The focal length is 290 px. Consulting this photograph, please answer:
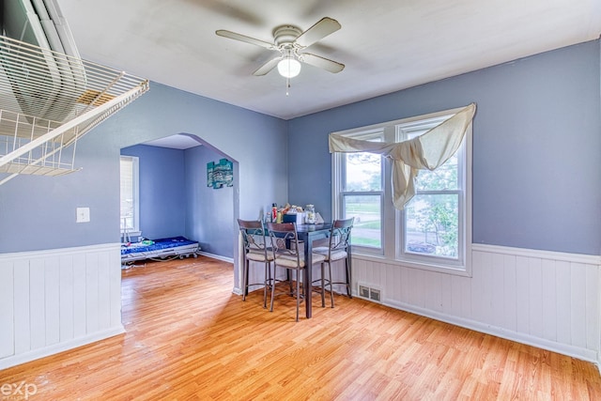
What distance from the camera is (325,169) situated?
379 centimetres

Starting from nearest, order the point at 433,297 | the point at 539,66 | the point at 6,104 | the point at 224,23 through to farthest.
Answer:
1. the point at 6,104
2. the point at 224,23
3. the point at 539,66
4. the point at 433,297

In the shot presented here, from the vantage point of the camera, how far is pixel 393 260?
3.17 metres

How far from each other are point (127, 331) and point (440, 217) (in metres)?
3.16

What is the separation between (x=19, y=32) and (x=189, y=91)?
2.10 m

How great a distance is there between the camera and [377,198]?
3.37 metres

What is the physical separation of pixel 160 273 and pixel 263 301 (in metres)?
2.13

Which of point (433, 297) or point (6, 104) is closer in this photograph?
point (6, 104)

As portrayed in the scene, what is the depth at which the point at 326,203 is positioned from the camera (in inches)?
149

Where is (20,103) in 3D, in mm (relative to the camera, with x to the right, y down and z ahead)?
(-1113, -384, 1150)

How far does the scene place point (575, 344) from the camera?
220 centimetres

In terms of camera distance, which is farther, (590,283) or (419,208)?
(419,208)

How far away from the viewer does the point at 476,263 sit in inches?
104

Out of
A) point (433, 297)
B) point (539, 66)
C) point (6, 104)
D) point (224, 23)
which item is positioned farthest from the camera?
point (433, 297)

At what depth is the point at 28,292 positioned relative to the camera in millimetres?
2193

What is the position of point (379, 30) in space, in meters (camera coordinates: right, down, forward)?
(0.55, -1.17, 2.00)

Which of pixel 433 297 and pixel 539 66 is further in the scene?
pixel 433 297

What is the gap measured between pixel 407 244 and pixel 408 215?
314mm

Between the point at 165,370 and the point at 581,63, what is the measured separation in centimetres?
377

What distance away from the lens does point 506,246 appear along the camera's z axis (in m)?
2.48

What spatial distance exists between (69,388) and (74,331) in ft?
2.14

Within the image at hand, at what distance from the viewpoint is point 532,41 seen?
215cm

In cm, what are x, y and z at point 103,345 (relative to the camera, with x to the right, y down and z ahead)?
(-162, 119, 239)
